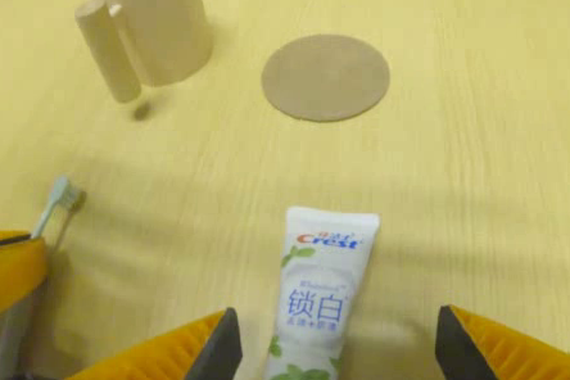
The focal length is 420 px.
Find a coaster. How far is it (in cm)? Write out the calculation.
Position in the image: (326, 67)
Opposite edges: (262, 78), (389, 78)
Span in the image = 389 - 262 = 127 px
Physical span ≈ 9.4 cm
Depth = focal length * physical span / span in the image = 420 * 9.4 / 127 = 31.1 cm
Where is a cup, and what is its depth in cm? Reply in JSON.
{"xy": [144, 26], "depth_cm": 26.4}
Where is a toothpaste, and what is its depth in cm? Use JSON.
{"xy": [326, 238], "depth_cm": 21.2}
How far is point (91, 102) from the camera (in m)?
0.305
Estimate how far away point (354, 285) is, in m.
0.200
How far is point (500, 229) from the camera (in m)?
0.229
